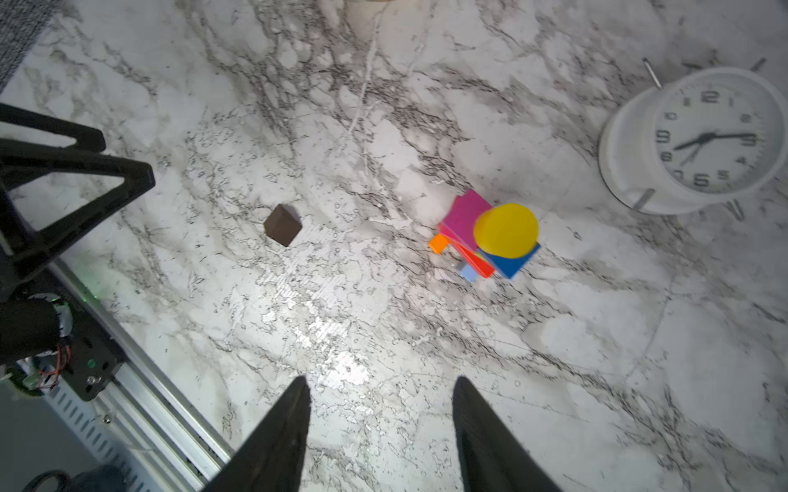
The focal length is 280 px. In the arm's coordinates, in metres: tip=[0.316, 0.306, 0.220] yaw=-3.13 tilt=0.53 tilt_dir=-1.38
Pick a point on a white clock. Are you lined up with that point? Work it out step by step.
White clock: pixel (693, 146)
Spot straight below the gripper: (400, 297)
Gap right in the image ≈ 0.248 m
Gap up in the image ≈ 0.127 m
Image right, in the arm's axes = (cos(yaw), sin(yaw)) = (cos(-3.13), sin(-3.13)) = (-1.000, -0.012)
Image up, in the arm's axes = (-sin(yaw), cos(yaw)) = (0.012, -1.000)
Move = gap right × image right + gap up × image up = 0.248 × (-1.000, -0.012) + 0.127 × (0.012, -1.000) = (-0.246, -0.130) m
Target = tip + move = (0.316, 0.306) + (-0.246, -0.130) = (0.070, 0.176) m
Distance to move = √((-0.246)² + (-0.130)²) = 0.278 m
Lined up (within 0.02 m)? 0.278 ≥ 0.02, so no
